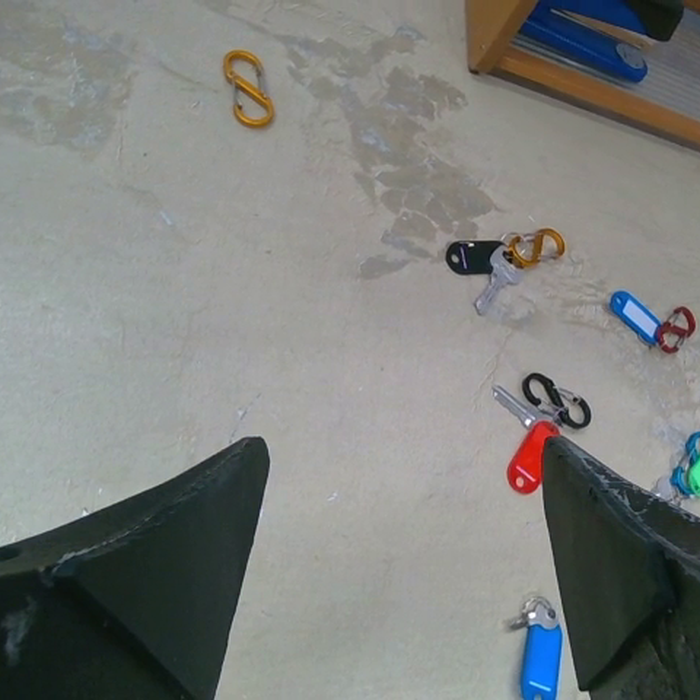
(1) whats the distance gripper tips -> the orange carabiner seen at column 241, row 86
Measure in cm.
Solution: 27.8 cm.
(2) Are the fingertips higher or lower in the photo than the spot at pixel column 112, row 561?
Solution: Higher.
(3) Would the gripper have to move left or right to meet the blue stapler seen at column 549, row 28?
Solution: Right.
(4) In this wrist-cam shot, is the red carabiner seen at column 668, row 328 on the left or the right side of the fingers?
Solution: Right.
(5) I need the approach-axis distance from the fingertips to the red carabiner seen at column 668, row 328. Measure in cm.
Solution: 21.1 cm.
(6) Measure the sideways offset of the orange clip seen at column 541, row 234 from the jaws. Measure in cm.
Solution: Right: 8.4 cm.
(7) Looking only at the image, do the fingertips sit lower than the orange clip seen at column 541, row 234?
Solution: Yes.
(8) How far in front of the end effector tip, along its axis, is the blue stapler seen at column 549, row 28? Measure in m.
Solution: 0.399 m.
